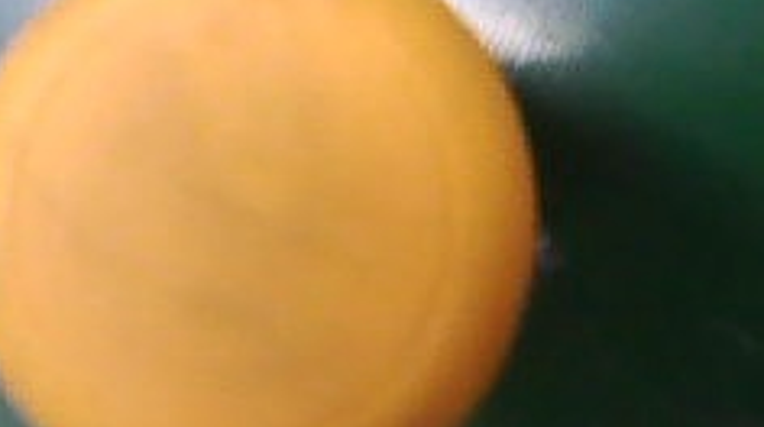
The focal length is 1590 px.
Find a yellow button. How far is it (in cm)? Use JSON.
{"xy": [250, 169], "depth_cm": 10.8}
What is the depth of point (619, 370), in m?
0.17
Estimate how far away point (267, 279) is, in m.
0.11
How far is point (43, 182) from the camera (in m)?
0.11
